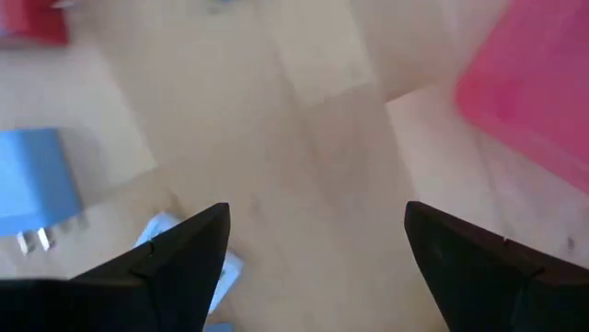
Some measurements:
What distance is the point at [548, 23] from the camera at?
16.9 cm
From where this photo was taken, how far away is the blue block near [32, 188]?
16.1 cm
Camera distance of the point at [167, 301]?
6.5 cm
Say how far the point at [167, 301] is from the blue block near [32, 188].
15.0 cm
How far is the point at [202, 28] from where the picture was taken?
17.0 cm
